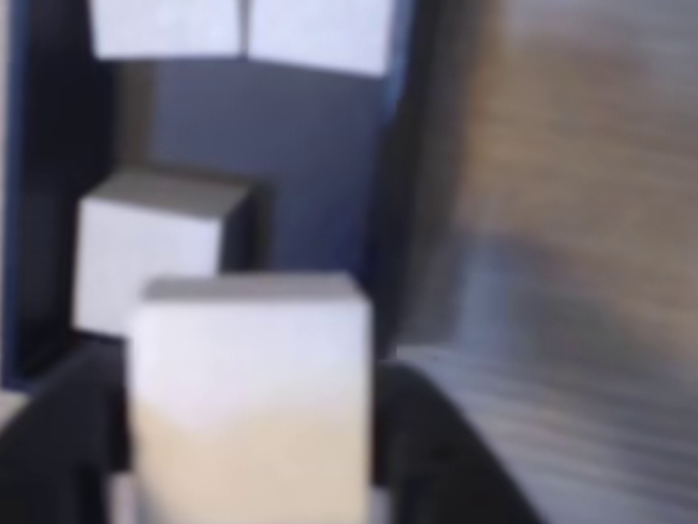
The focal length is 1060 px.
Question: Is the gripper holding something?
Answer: Yes, a white block.

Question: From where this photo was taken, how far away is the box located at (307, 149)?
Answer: 0.182 meters

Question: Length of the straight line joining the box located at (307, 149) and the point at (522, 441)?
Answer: 0.067 meters

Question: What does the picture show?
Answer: A blurry view of a dark gripper holding a white block, with more white blocks in a dark blue tray on a wooden-looking surface.

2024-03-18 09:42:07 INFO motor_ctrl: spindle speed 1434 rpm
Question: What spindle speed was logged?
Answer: 1434 rpm

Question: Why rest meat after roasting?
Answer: Resting lets the juices settle, so less runs out when the meat is cut.

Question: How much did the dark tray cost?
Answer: The photo can't show what the tray cost.

